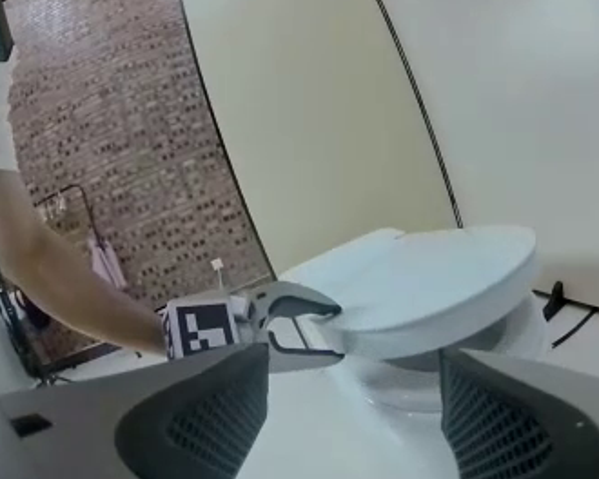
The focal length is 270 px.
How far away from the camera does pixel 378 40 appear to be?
3.262 ft

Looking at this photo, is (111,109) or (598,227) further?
(111,109)

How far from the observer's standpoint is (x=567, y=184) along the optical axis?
0.556m

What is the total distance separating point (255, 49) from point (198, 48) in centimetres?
21.8

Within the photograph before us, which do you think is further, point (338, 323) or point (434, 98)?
point (434, 98)

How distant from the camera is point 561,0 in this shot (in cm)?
32.6

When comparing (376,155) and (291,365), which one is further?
(376,155)

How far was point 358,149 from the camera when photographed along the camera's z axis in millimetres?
1040

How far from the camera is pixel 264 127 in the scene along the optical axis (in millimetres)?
979

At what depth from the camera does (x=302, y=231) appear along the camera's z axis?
3.424 feet

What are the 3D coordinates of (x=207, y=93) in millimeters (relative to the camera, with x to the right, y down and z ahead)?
(-355, -530, 936)

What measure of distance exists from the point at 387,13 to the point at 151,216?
2318 mm

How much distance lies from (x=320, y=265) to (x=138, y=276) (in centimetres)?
221.8

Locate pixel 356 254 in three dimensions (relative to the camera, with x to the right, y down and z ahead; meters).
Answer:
(0.151, 0.043, 0.723)

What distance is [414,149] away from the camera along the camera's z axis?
1075 millimetres

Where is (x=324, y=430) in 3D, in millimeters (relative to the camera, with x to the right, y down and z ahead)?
(56, 602, 778)

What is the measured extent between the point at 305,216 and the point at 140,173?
1.951 m

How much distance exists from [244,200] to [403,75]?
876mm

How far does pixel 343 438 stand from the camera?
0.718 meters

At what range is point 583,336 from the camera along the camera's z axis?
543 mm

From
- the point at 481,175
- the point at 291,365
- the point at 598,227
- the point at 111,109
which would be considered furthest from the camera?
the point at 111,109

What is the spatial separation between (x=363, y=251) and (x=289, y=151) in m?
0.505

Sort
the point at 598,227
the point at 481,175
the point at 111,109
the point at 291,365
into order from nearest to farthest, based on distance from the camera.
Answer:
the point at 291,365
the point at 598,227
the point at 481,175
the point at 111,109
